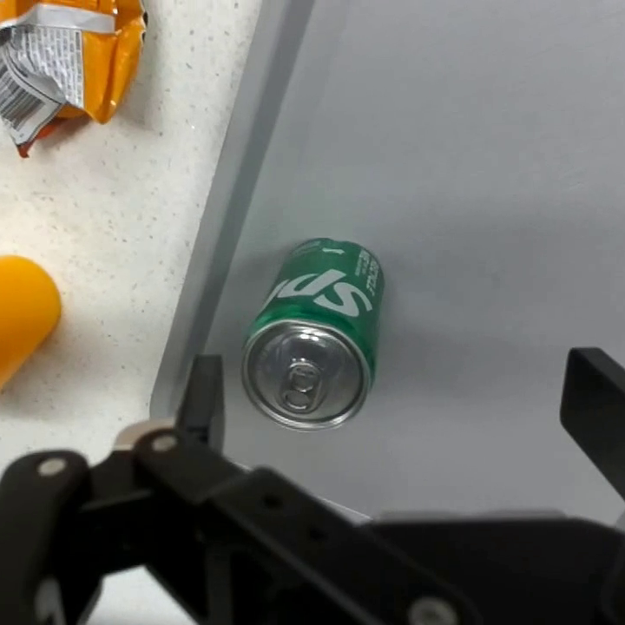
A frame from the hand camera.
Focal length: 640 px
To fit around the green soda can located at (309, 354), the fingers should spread 5.3 cm.
